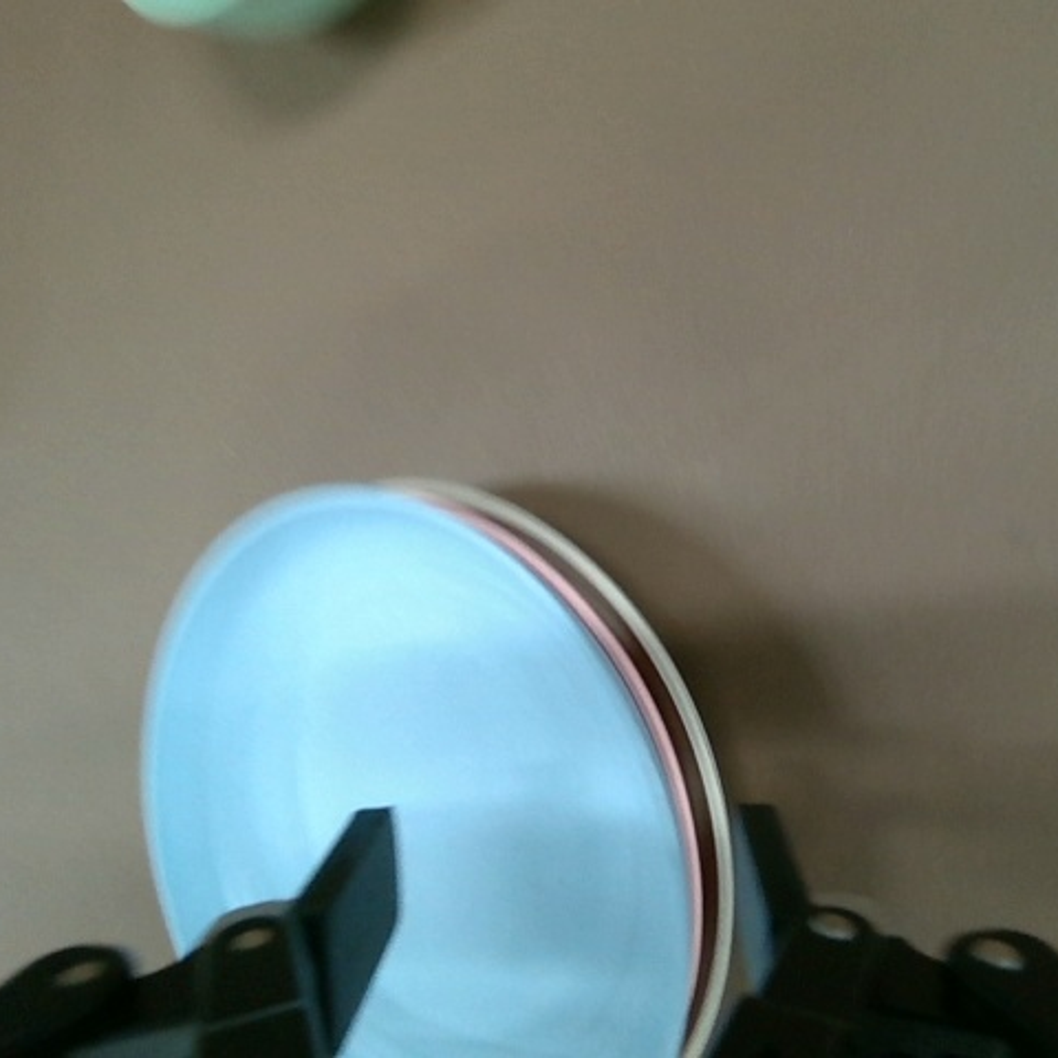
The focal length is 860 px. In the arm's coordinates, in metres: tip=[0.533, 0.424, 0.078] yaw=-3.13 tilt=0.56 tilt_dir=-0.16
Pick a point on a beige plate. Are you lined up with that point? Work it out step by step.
Beige plate: at (686, 706)
Where the gripper would land: (684, 771)
Error right in the picture ≈ -0.004 m
Error up in the picture ≈ 0.014 m
Picture right, in the arm's axes = (cos(yaw), sin(yaw)) = (cos(-3.13), sin(-3.13)) = (-1.000, -0.012)
Picture up, in the arm's axes = (-sin(yaw), cos(yaw)) = (0.012, -1.000)
Move = error right * picture right + error up * picture up = -0.004 * (-1.000, -0.012) + 0.014 * (0.012, -1.000) = (0.004, -0.014) m
Target = tip + move = (0.533, 0.424) + (0.004, -0.014) = (0.537, 0.410) m
Length of the move = sqrt(0.004^2 + (-0.014)^2) = 0.015 m
Lined up (within 0.02 m)? 0.015 < 0.02, so yes
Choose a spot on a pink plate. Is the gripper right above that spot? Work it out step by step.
Pink plate: at (629, 662)
Where the gripper would land: (684, 771)
Error right in the picture ≈ -0.013 m
Error up in the picture ≈ 0.027 m
Picture right, in the arm's axes = (cos(yaw), sin(yaw)) = (cos(-3.13), sin(-3.13)) = (-1.000, -0.012)
Picture up, in the arm's axes = (-sin(yaw), cos(yaw)) = (0.012, -1.000)
Move = error right * picture right + error up * picture up = -0.013 * (-1.000, -0.012) + 0.027 * (0.012, -1.000) = (0.013, -0.027) m
Target = tip + move = (0.533, 0.424) + (0.013, -0.027) = (0.546, 0.397) m
Length of the move = sqrt(0.013^2 + (-0.027)^2) = 0.030 m
Lined up (within 0.02 m)? 0.030 >= 0.02, so no
